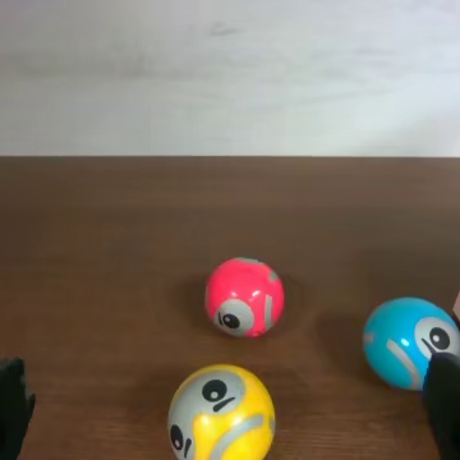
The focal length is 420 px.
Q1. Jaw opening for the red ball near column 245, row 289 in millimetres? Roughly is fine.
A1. approximately 55 mm

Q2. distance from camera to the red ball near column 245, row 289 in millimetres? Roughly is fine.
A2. approximately 291 mm

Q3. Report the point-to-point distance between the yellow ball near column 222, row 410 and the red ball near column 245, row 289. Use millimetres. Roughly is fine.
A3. approximately 101 mm

